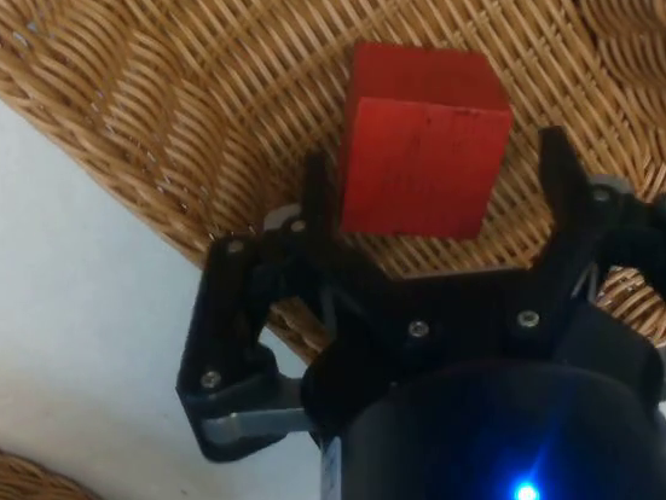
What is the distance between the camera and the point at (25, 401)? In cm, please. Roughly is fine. 39 cm or so.
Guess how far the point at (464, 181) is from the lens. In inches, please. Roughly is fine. I'd estimate 9 in.
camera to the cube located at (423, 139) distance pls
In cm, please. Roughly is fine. Close to 23 cm.
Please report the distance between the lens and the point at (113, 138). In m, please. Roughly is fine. It's about 0.24 m away.
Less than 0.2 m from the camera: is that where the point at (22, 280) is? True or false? False
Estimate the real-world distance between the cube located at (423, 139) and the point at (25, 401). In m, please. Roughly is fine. About 0.27 m.
